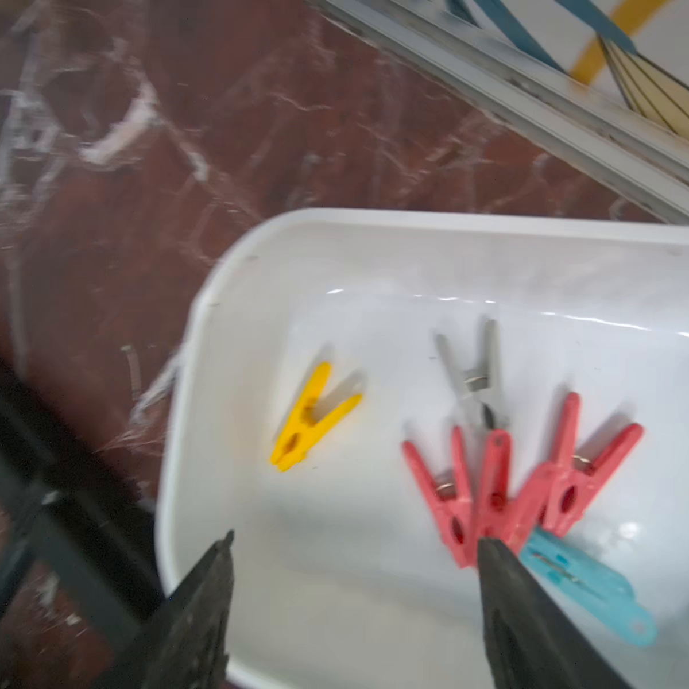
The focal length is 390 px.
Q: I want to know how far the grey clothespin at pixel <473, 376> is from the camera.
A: ~7.2 inches
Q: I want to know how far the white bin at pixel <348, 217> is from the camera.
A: ~5.6 inches
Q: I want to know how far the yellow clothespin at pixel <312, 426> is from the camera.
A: ~7.7 inches
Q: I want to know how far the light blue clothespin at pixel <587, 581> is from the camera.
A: ~6.1 inches
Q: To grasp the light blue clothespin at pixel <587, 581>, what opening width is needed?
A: ~0.8 inches
